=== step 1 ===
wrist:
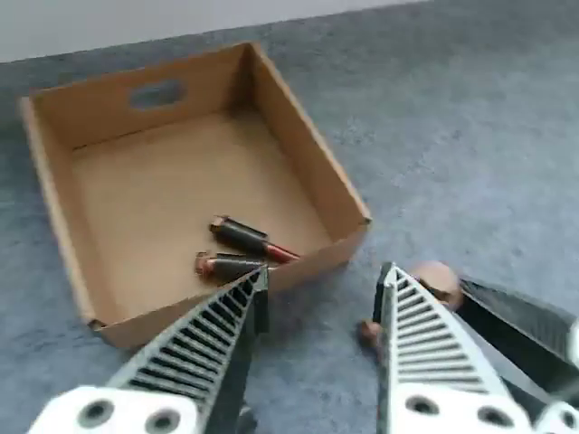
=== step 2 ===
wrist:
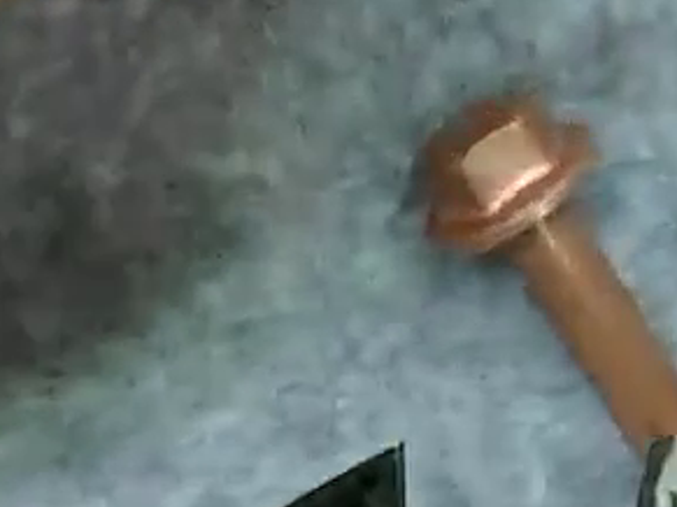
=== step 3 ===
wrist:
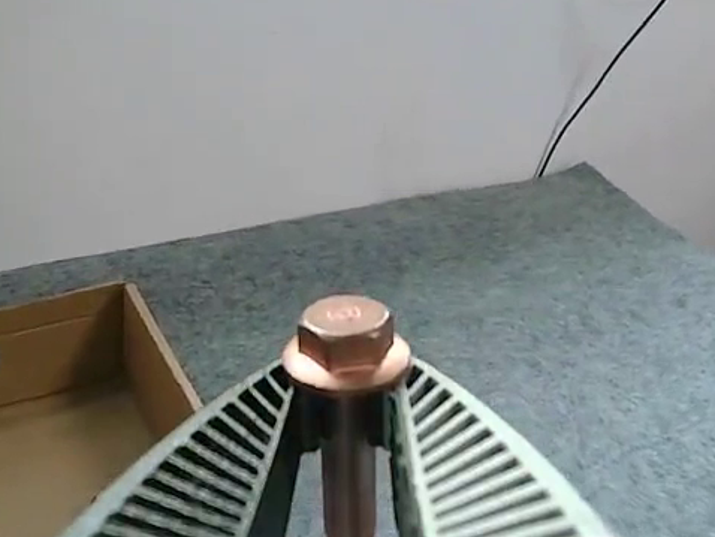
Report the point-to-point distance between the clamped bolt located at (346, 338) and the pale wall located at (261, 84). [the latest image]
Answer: 503 mm
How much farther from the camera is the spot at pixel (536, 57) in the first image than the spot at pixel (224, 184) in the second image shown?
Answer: 388 mm
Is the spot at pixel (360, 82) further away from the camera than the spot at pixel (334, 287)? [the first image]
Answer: Yes
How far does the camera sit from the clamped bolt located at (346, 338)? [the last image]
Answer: 116 mm
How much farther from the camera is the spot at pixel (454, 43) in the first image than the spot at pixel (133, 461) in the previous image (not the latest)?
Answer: 373 mm
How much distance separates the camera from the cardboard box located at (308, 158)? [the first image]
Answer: 333 mm
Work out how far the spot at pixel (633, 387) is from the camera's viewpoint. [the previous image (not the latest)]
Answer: 121 mm
